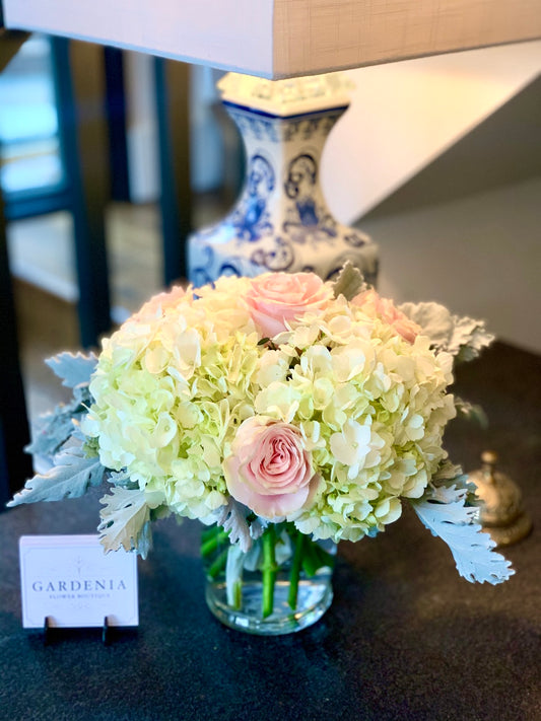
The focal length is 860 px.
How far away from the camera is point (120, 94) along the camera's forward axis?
12.8 feet

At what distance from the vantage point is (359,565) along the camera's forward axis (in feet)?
3.57

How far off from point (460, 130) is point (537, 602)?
0.65 meters

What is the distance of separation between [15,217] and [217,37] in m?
1.48

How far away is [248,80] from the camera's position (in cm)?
116

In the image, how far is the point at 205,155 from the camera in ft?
14.1

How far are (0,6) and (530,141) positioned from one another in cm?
81

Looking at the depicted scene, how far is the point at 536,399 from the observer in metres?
1.48

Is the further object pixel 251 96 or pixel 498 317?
pixel 498 317

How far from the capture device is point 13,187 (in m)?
2.37

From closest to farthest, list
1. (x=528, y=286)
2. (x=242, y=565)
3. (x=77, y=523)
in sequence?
(x=242, y=565)
(x=77, y=523)
(x=528, y=286)

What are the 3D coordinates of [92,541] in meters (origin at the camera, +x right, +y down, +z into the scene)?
(-0.19, 0.19, 0.90)

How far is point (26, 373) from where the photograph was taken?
1609 mm

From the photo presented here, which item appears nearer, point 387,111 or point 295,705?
point 295,705

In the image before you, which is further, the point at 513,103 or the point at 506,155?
the point at 506,155

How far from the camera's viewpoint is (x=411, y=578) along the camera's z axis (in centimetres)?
106

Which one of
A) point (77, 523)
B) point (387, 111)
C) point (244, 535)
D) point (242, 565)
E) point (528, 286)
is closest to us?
point (244, 535)

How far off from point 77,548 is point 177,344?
0.95 ft

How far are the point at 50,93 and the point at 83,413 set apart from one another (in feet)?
5.41

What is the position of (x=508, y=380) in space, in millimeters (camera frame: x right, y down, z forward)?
(425, 36, 1542)

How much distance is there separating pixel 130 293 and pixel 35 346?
1119mm

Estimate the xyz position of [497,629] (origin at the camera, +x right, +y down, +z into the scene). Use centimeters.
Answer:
(26, 31, 98)

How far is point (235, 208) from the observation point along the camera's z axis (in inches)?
49.3
